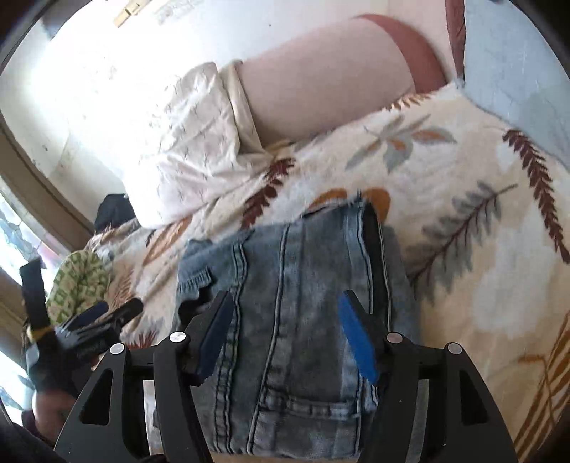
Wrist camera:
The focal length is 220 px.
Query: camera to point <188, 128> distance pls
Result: 37.0 cm
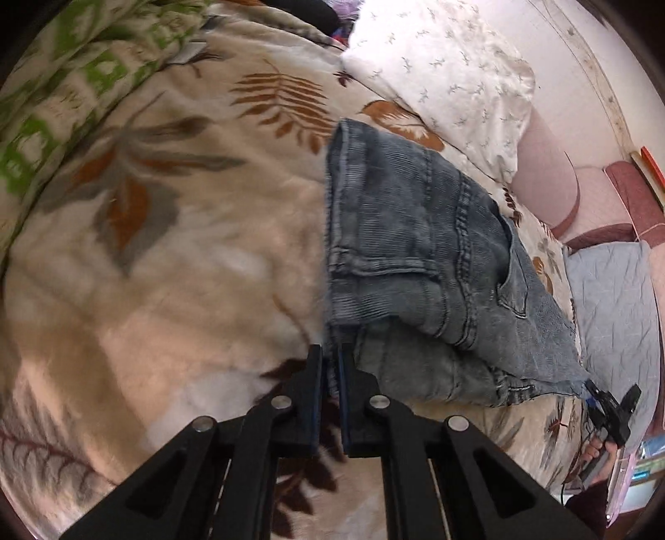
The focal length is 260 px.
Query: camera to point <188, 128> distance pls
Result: 13.6 cm
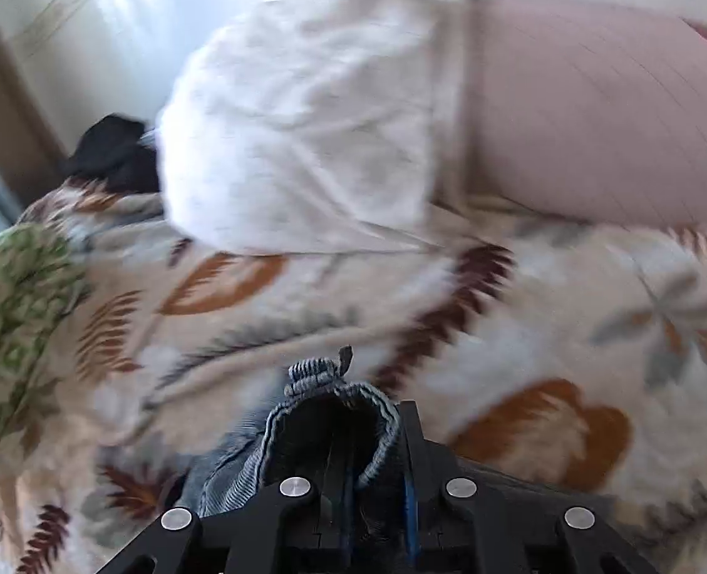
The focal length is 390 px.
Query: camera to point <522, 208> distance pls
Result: 39.1 cm
